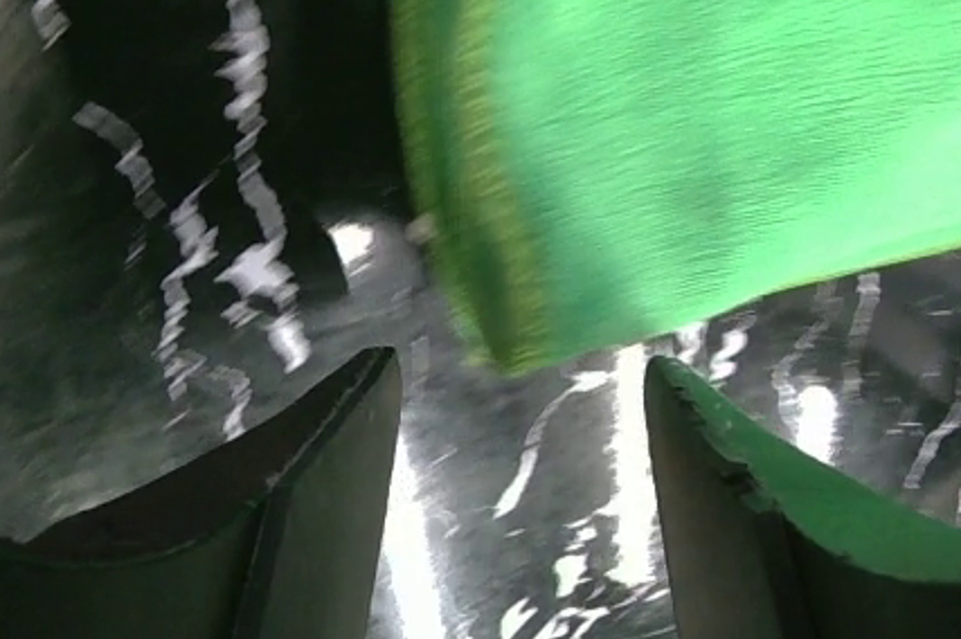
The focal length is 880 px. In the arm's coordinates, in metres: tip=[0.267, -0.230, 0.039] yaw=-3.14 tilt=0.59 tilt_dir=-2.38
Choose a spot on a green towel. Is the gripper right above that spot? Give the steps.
Green towel: pixel (777, 1)
Spot straight below the gripper: (511, 369)
Gap right in the image ≈ 0.046 m
Gap up in the image ≈ 0.060 m
Image right, in the arm's axes = (cos(yaw), sin(yaw)) = (cos(-3.14), sin(-3.14)) = (-1.000, -0.002)
Image up, in the arm's axes = (-sin(yaw), cos(yaw)) = (0.002, -1.000)
Move = gap right · image right + gap up · image up = 0.046 · (-1.000, -0.002) + 0.060 · (0.002, -1.000) = (-0.046, -0.060) m
Goal = tip + move = (0.267, -0.230) + (-0.046, -0.060) = (0.221, -0.290) m
Length of the move = √((-0.046)² + (-0.060)²) = 0.076 m
Lined up (within 0.02 m)? 0.076 ≥ 0.02, so no
